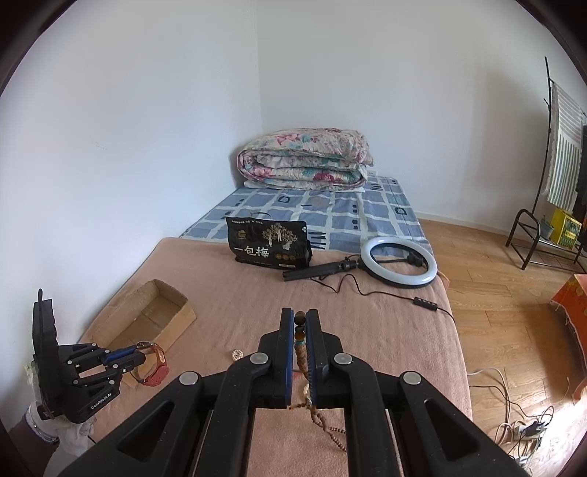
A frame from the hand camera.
From the camera, how far is the spot at pixel <268, 200>?
1.114 m
Would you say the spot at pixel <283, 144> lies more than 0.7 m from where the camera is? Write 1 for yes and 0 for no.
1
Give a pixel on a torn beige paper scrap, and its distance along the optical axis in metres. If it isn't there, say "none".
none
Find any box. Give the pixel, then the depth in metres. If it isn't there, say "none".
<157, 315>, 0.493 m
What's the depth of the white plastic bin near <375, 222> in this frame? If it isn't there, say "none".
none
